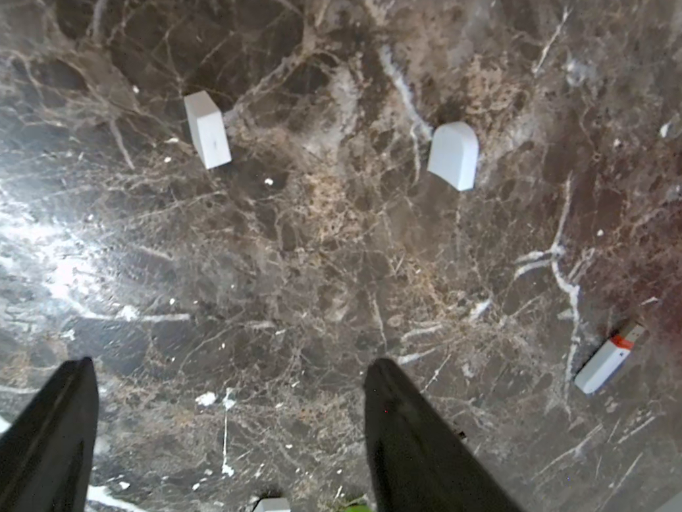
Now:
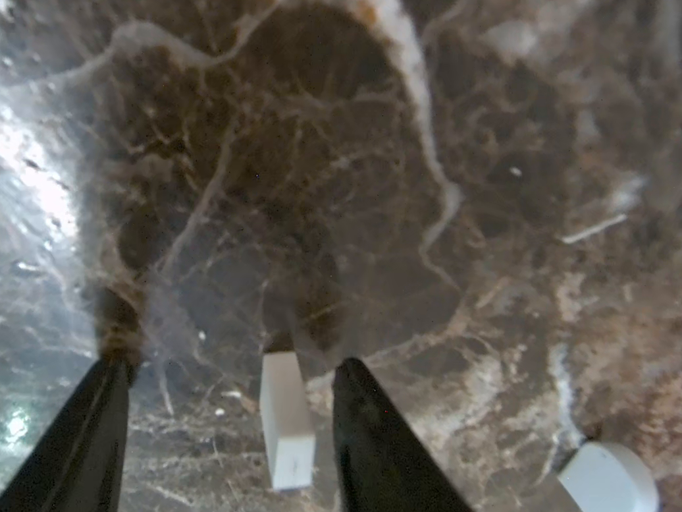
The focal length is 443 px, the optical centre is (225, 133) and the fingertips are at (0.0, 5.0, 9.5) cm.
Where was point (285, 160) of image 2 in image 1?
out of view
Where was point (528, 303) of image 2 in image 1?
[349, 15]
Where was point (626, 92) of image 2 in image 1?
out of view
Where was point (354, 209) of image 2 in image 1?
out of view
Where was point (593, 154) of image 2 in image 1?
out of view
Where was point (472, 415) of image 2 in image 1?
[347, 124]
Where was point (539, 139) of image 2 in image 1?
out of view
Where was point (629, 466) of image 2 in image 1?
[461, 130]
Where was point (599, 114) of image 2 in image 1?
out of view
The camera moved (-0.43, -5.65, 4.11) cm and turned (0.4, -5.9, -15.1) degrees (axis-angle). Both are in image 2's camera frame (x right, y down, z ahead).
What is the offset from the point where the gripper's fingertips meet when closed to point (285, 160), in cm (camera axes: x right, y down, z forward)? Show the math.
In image 1: out of view, so can't triangulate
Depth ≈ 7.7 cm
Right of the camera = (x - centre x) * depth / focal length = (285 - 225) * 7.7 / 443 = 1.0 cm
Down from the camera = (y - centre y) * depth / focal length = (160 - 133) * 7.7 / 443 = 0.5 cm
From the fingertips = (right, down, depth) - fingertips = (1.0, 0.5, 7.7) - (0.0, 5.0, 9.5) = (1.0, -4.5, -1.8) cm
Would closing now pinch that exact spot? no
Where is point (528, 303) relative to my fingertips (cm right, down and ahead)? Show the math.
In image 1: (349, 15)
Lens distortion: small, but non-square pixels can throw off triangulation
Depth ≈ 9.8 cm
Right of the camera ≈ 6.7 cm
Down from the camera ≈ 3.5 cm
From the fingertips = (right, down, depth) - fingertips = (6.7, 3.5, 9.8) - (0.0, 5.0, 9.5) = (6.7, -1.5, 0.3) cm
Would closing now pinch that exact spot? no
